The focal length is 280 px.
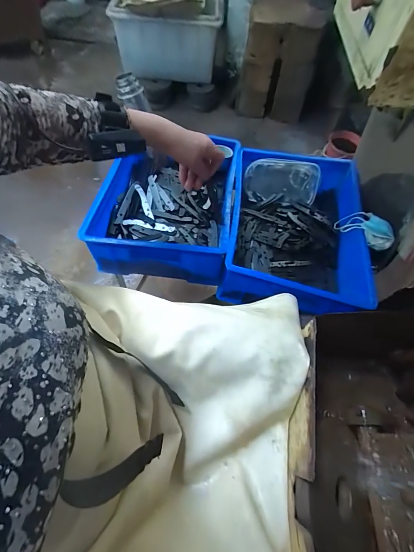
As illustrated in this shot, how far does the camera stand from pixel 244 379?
1.288 ft

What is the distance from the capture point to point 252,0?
193.2cm

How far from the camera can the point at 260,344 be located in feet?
1.303

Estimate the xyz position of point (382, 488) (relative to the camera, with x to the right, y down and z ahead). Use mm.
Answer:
(269, 325, 435)

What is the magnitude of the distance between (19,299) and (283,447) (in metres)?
0.407

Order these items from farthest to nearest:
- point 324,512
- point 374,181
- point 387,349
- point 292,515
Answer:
point 374,181 > point 387,349 > point 324,512 > point 292,515

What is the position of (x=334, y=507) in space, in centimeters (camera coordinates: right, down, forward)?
(17.9, 32.5, 40.0)

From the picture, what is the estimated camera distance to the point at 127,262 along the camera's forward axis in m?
0.633

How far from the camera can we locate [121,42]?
1.781 metres

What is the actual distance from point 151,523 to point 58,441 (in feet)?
0.872

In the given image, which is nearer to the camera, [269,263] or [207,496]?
[207,496]

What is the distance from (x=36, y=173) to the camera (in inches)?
64.91

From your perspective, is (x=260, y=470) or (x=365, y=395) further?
(x=365, y=395)

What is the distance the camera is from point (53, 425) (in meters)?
0.178

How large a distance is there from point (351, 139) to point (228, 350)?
1.907 meters

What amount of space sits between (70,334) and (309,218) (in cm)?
67.4

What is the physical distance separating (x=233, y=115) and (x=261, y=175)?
66.39 inches

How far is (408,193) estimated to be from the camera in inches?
22.37

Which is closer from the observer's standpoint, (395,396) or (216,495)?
(216,495)

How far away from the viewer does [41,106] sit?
33.6cm

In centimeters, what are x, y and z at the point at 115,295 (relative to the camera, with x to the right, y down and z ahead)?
(-13.7, 2.9, 42.3)

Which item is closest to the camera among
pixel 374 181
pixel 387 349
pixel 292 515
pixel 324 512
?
pixel 292 515

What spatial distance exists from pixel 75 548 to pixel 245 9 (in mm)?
2906
